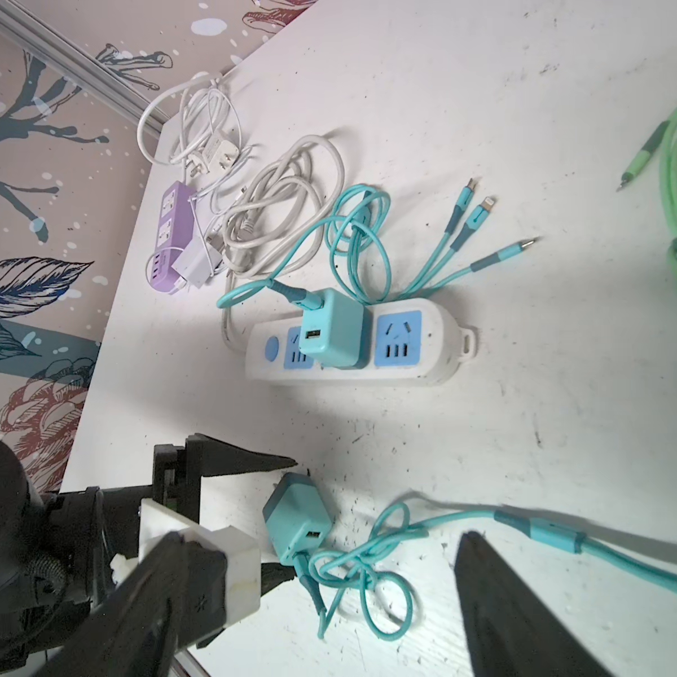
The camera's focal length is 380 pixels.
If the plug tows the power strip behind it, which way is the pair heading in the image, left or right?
Left

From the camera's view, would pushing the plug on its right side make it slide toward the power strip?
No

